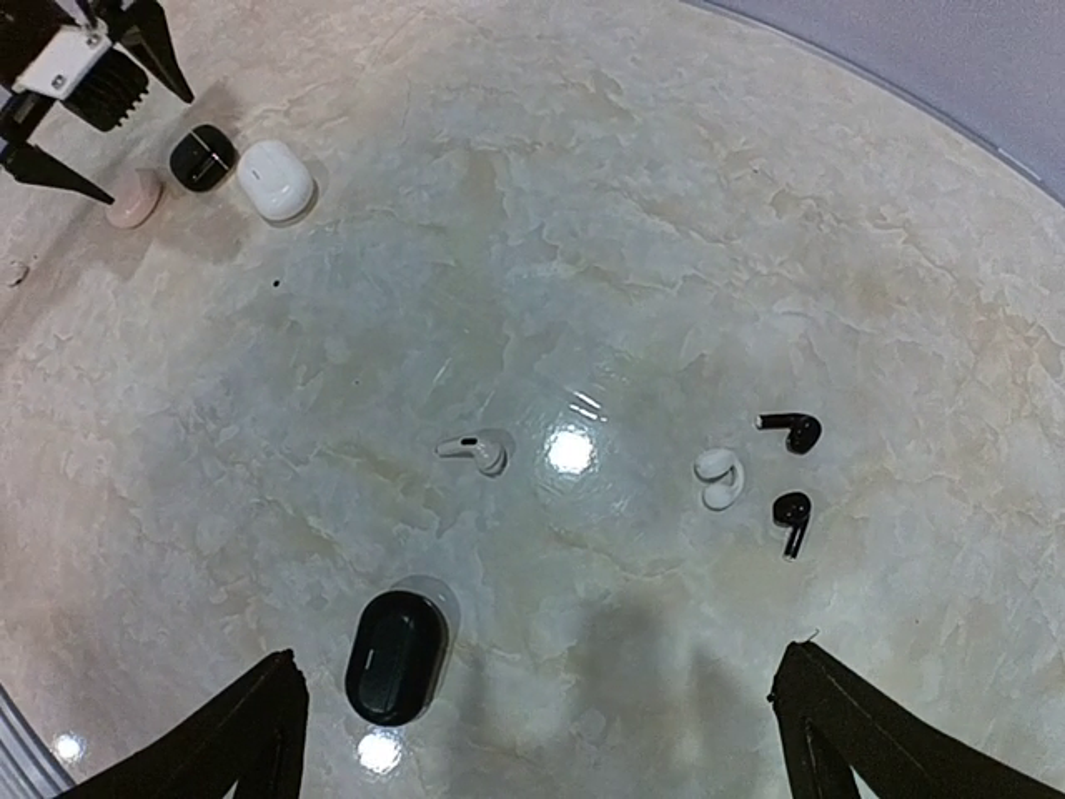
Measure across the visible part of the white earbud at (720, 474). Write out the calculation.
Actual size ≈ 2.6 cm
Edges: (713, 450), (729, 505)
Size in the image = sqrt((729 - 713)^2 + (505 - 450)^2) = 57 px
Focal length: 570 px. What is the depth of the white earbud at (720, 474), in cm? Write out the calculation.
Depth = focal length * actual size / size in the image = 570 * 2.6 / 57 = 26.0 cm
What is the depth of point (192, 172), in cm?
31.8
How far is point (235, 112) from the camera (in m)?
0.349
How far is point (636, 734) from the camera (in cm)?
23.0
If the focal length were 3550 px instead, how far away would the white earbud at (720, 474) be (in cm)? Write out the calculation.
Depth = focal length * actual size / size in the image = 3550 * 2.6 / 57 = 161.9 cm
